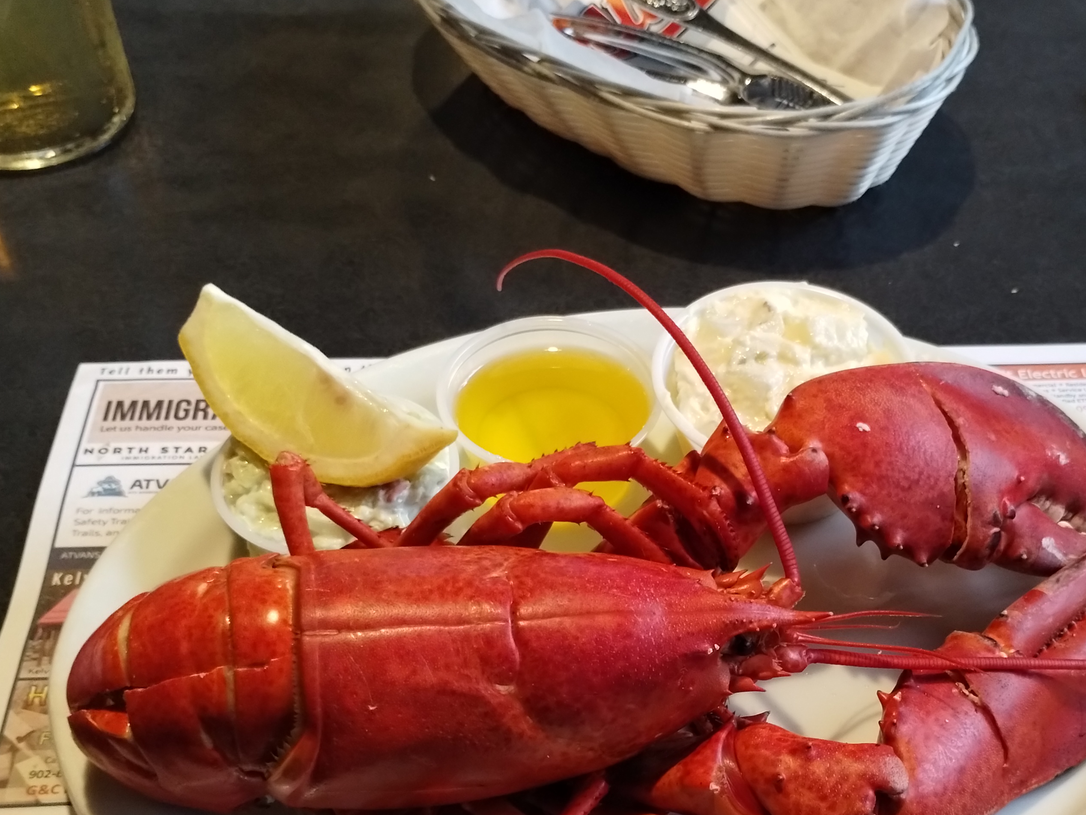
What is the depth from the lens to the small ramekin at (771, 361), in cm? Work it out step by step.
Edge pixels: (671, 418), (883, 317)
Actual span across the view ≈ 6.7 cm
Apparent span = √((883 - 671)² + (418 - 317)²) = 235 px
Focal length ≈ 1410 px
Depth = focal length × actual span / apparent span = 1410 × 6.7 / 235 = 40.2 cm
